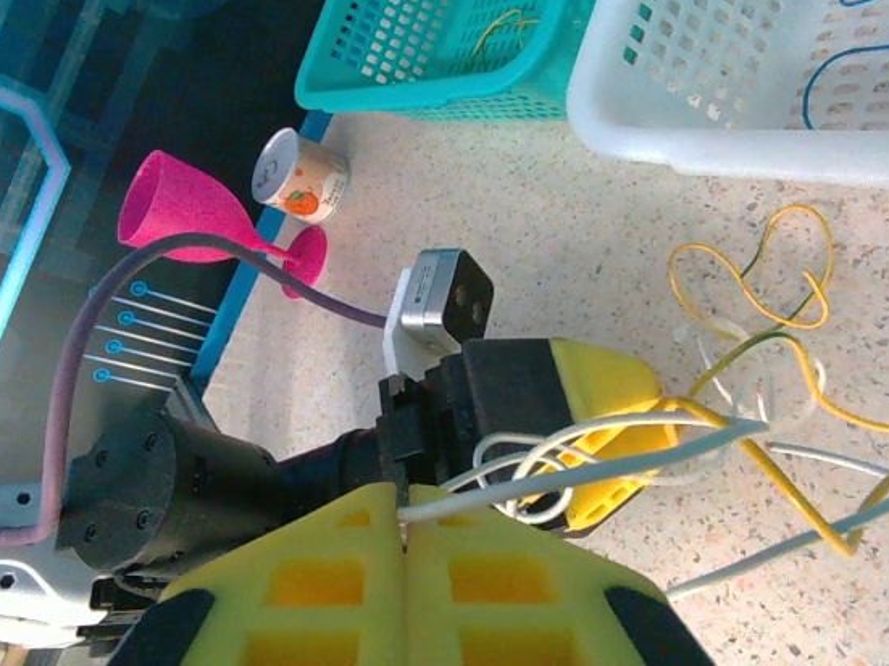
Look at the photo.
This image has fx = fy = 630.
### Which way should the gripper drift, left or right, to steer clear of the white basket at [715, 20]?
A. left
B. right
A

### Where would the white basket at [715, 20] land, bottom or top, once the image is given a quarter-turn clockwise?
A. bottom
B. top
A

